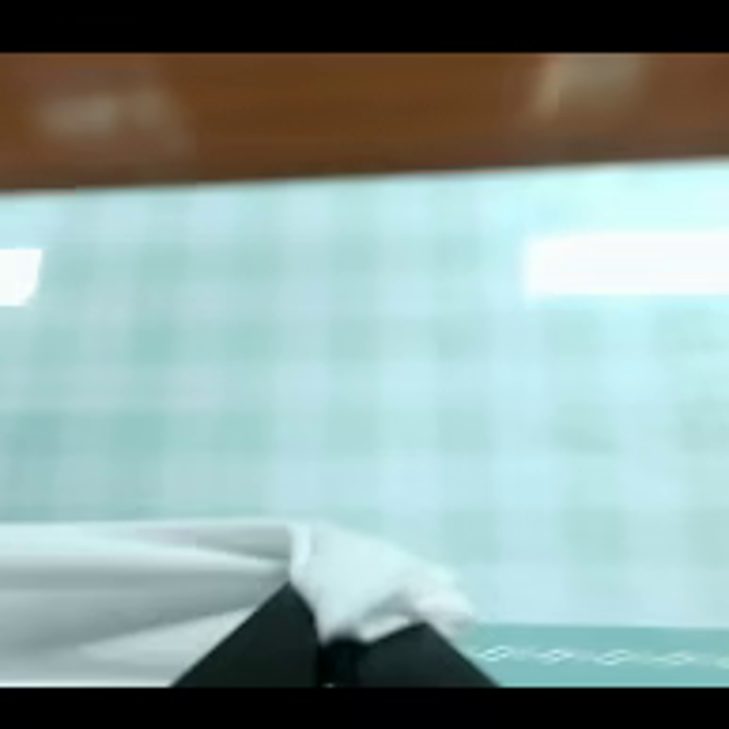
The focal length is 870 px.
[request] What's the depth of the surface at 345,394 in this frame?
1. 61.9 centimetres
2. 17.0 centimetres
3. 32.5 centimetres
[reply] 1. 61.9 centimetres
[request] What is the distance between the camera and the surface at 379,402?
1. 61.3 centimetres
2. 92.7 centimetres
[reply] 1. 61.3 centimetres
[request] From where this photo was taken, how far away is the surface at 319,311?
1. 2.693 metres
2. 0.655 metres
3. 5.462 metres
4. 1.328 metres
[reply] 2. 0.655 metres
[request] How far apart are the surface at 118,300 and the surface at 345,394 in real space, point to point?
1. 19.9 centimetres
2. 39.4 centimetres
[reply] 1. 19.9 centimetres
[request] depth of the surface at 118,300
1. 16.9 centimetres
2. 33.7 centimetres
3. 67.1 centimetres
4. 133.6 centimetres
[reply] 3. 67.1 centimetres
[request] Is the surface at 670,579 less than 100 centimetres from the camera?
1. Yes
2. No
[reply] 1. Yes
